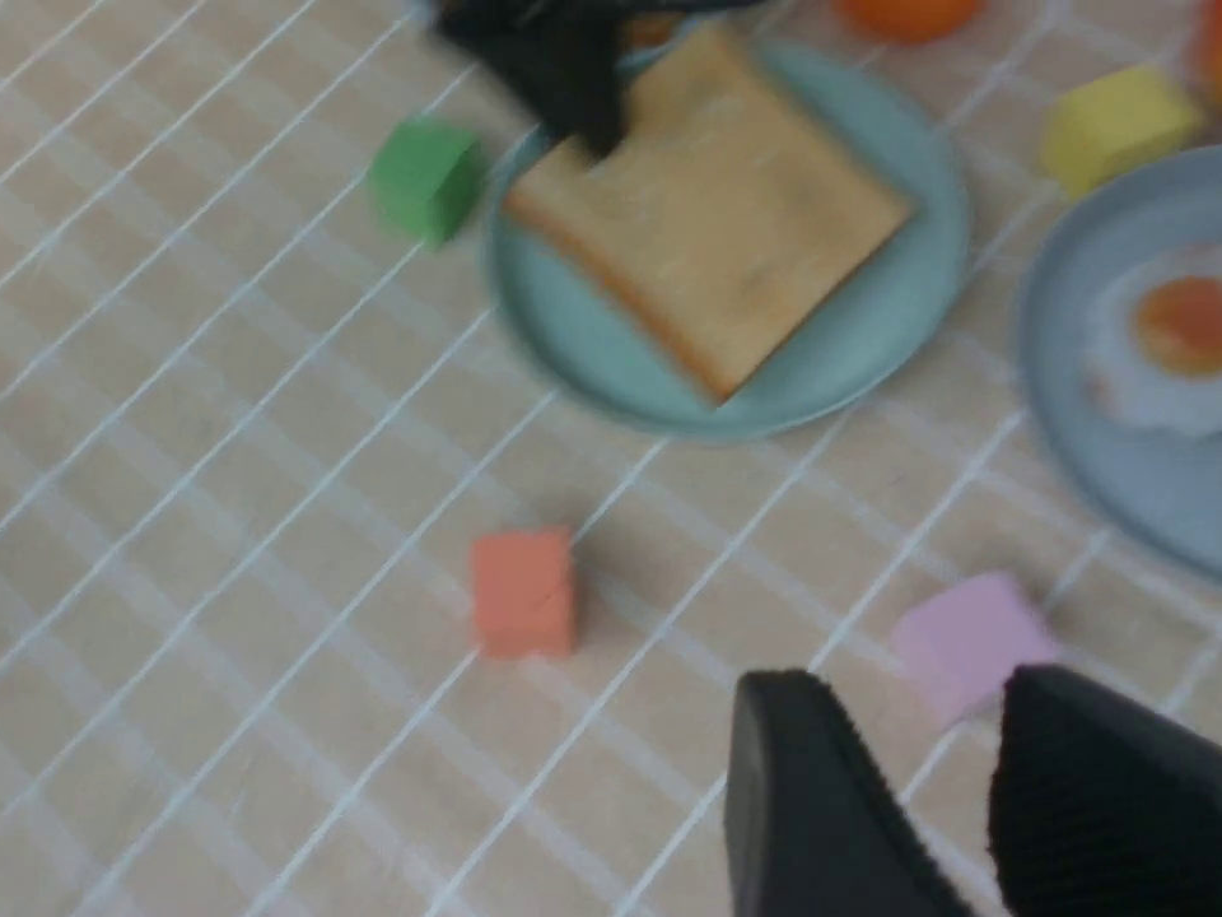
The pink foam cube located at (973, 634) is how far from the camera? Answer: Its depth is about 0.373 meters.
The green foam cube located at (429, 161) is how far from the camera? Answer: Its depth is about 0.494 meters.
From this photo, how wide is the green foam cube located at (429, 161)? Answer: roughly 0.047 meters
